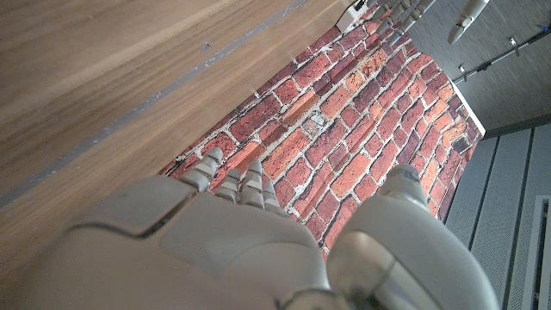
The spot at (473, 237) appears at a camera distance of 121.7 centimeters.
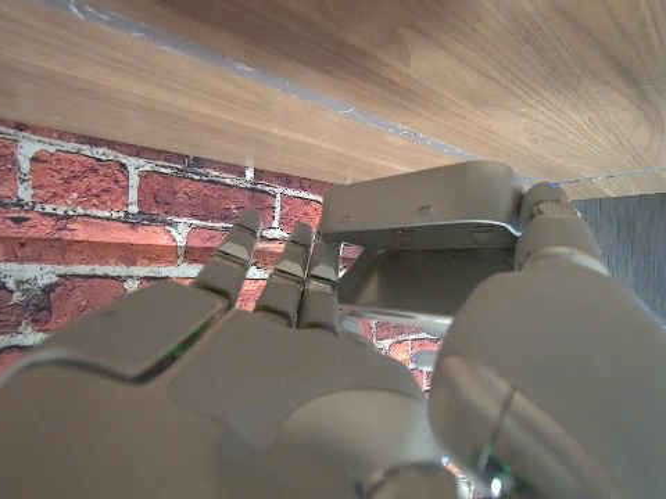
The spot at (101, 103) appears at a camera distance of 30.1 centimeters.
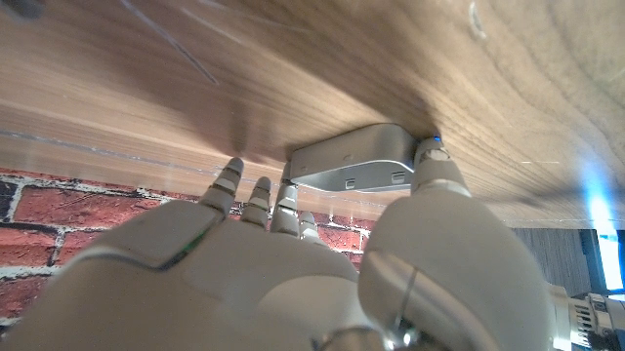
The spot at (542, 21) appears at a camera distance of 6.3 centimeters.
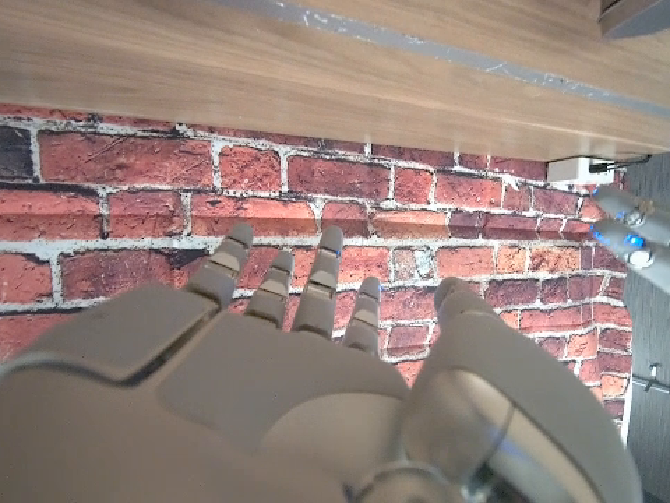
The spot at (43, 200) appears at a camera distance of 39.2 centimeters.
